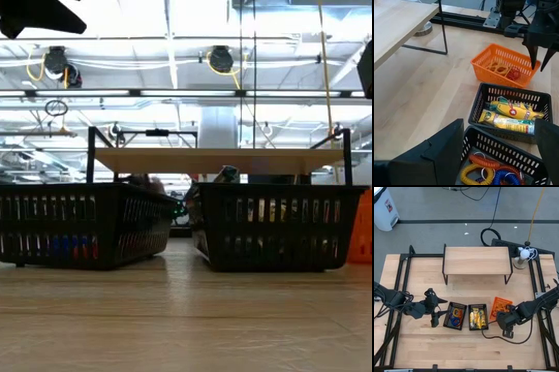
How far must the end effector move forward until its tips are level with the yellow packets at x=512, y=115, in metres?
0.210
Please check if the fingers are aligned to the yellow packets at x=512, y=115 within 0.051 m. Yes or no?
no
